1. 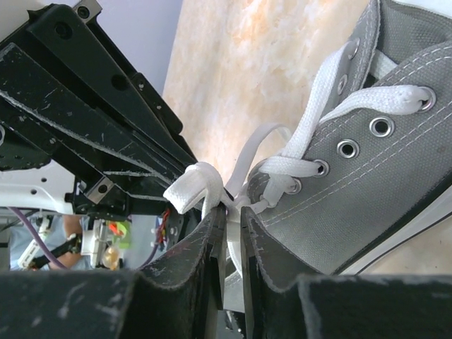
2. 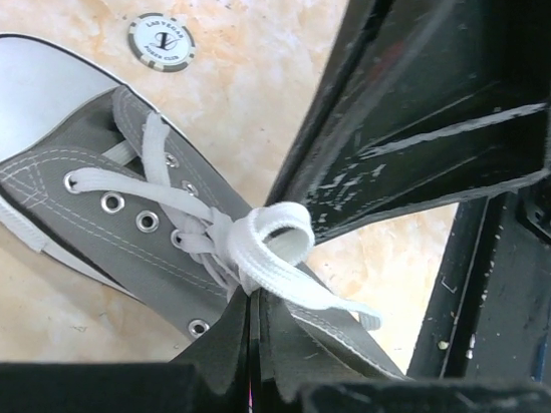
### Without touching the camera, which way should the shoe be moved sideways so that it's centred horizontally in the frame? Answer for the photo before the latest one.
left

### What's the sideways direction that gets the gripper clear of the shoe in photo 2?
right

